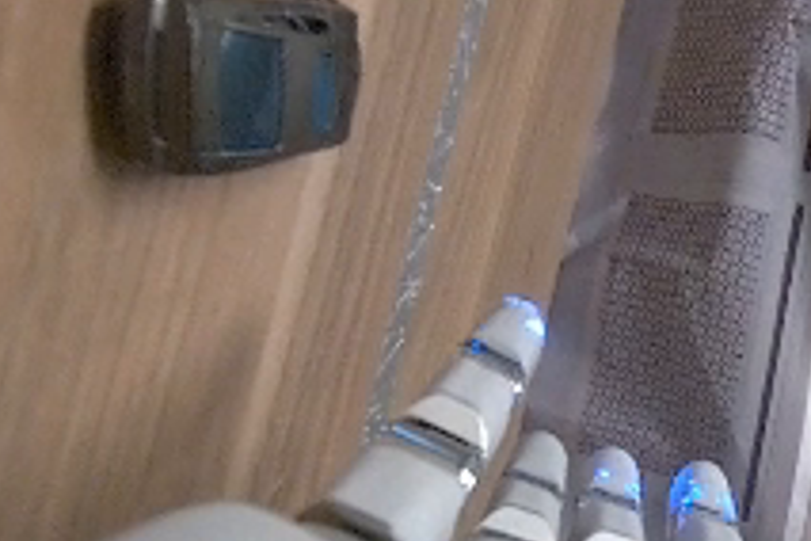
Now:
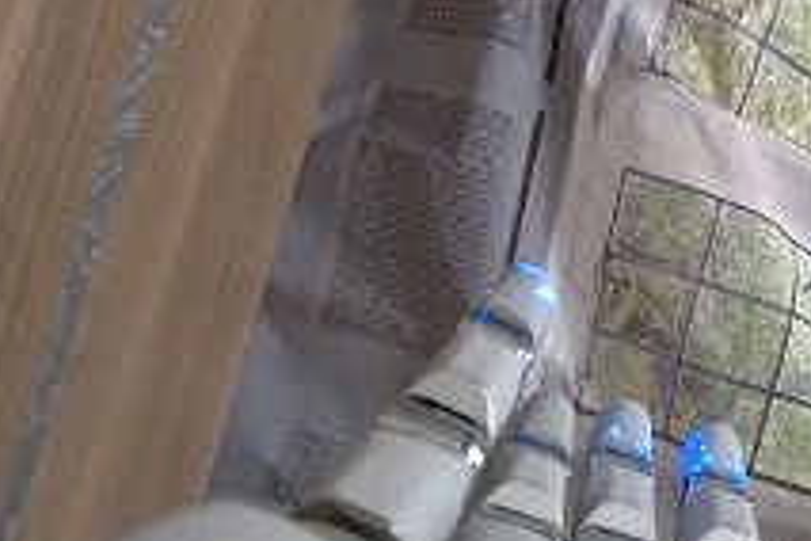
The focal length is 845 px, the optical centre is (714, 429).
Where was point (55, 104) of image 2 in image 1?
[340, 292]
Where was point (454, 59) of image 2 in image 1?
[707, 160]
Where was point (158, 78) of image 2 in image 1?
[434, 235]
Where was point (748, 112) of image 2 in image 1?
out of view
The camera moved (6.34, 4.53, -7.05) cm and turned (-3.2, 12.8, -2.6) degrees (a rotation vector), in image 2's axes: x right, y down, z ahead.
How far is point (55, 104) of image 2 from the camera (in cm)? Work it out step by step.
Same point in image 1: (340, 292)
Lens distortion: small, but non-square pixels can throw off triangulation
Estimated depth: about 28.8 cm
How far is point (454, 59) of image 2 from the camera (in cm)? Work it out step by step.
Same point in image 1: (707, 160)
Lens distortion: small, but non-square pixels can throw off triangulation
Estimated depth: about 58.4 cm
